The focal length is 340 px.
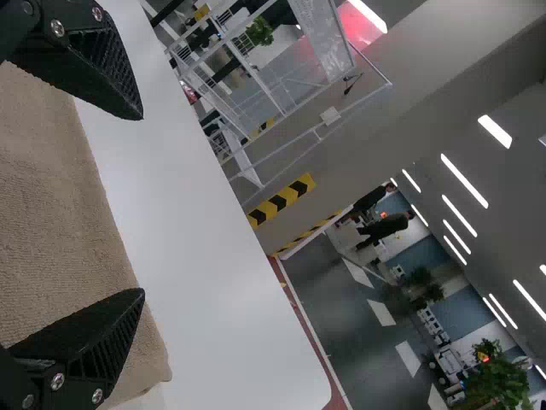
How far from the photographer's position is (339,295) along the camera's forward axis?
474.2cm

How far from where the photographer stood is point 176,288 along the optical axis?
36.2 cm

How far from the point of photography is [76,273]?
0.25m

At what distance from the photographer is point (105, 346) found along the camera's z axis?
0.370 feet

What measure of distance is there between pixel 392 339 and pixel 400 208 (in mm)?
3133

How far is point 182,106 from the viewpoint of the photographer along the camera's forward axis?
76.8cm

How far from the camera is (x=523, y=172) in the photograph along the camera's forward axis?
3.91 meters

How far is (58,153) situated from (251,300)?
31.0 cm

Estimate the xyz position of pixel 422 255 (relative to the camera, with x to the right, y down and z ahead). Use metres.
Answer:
(4.070, 1.479, 9.354)

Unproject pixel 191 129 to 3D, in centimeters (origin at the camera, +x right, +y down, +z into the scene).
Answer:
(-18.5, -16.0, 73.0)

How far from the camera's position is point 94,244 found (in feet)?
0.91

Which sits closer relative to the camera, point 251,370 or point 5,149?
point 5,149

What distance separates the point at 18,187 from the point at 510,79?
120.00 inches

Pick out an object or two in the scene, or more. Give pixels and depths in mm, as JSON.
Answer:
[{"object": "towel", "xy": [60, 205], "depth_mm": 273}]

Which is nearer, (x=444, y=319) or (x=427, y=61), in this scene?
(x=427, y=61)

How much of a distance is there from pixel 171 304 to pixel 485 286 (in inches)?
426.37

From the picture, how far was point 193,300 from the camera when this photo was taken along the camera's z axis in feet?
1.23

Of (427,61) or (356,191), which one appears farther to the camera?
(356,191)
